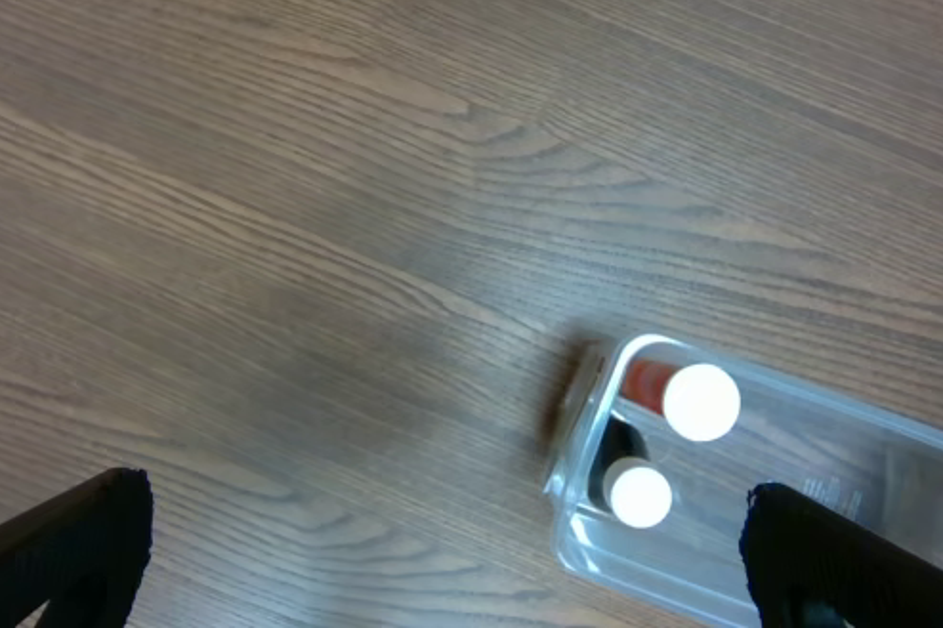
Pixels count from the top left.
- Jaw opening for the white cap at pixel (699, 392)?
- 34 millimeters.
